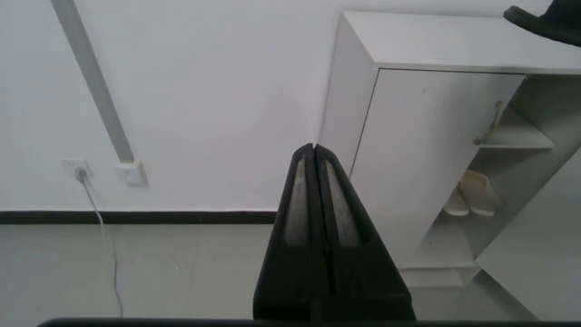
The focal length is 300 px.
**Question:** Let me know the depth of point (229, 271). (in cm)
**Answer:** Estimated at 96 centimetres.

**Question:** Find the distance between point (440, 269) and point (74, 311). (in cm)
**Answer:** My estimate is 113 centimetres.

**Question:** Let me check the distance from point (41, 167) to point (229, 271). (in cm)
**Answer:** Roughly 64 centimetres.

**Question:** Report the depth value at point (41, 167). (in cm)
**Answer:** The depth is 87 centimetres.

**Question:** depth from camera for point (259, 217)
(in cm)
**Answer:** About 106 centimetres from the camera.

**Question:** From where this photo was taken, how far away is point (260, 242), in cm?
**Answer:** Around 103 centimetres.

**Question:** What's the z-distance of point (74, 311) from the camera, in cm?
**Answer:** 85 centimetres or so.

